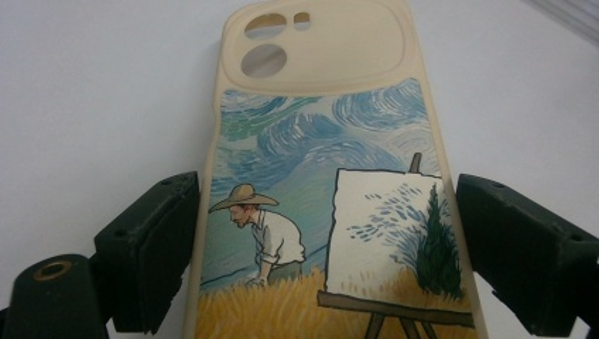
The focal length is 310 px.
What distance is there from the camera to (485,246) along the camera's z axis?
0.076 metres

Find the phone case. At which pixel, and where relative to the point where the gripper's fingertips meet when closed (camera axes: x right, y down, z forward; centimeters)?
[332, 184], offset (0.0, -0.3, -2.6)

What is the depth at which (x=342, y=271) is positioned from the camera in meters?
0.078

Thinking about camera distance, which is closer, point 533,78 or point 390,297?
point 390,297

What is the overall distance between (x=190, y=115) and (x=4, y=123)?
0.265 feet

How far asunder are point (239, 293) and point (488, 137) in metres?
0.133

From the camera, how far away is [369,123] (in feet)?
0.316

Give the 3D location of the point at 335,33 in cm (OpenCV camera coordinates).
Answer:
(1.4, -5.3, 11.9)

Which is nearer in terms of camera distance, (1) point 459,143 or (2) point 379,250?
(2) point 379,250

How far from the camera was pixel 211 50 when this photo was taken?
0.516 feet

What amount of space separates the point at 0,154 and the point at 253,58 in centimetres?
11.7

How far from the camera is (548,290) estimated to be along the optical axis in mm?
58

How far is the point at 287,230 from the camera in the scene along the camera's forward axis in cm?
8.3

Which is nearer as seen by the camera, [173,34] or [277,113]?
[277,113]

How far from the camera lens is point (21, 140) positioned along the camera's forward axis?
0.437 ft

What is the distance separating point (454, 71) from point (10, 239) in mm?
212

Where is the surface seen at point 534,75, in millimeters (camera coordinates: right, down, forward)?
(125, -50, 161)

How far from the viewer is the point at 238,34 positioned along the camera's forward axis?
0.122 metres
